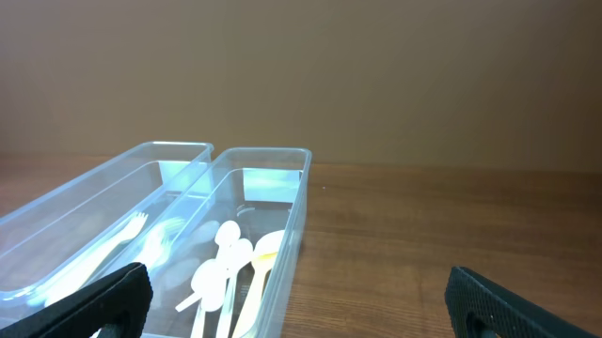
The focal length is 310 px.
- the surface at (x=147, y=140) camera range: 0.705 meters
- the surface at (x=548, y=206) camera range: 0.468 meters
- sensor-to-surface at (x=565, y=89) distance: 0.504 meters
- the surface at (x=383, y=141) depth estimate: 0.603 meters
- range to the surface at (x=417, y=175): 0.578 meters
